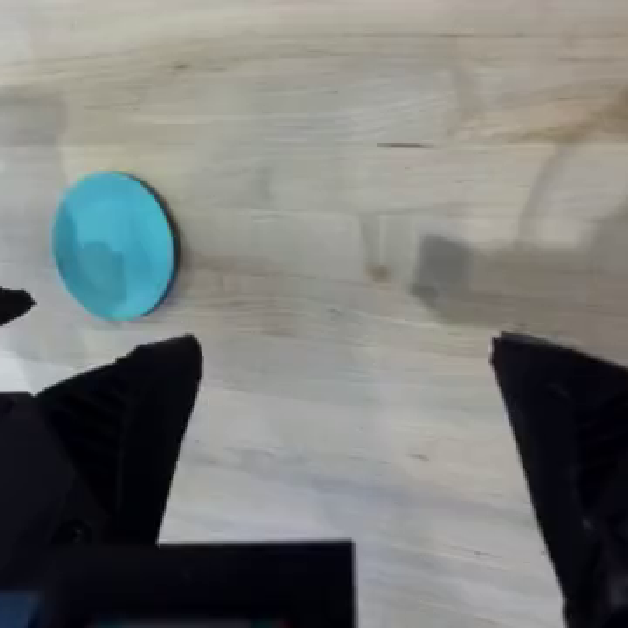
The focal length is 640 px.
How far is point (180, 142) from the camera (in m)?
0.469
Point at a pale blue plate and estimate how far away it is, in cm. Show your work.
Location: (112, 229)
Edge pixels: (96, 175), (132, 317)
Apparent size = sqrt((132 - 96)^2 + (317 - 175)^2) = 146 px
True size ≈ 11.3 cm
Depth = focal length * true size / apparent size = 640 * 11.3 / 146 = 49.5 cm
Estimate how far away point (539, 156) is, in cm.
38.3
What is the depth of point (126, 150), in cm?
48.6
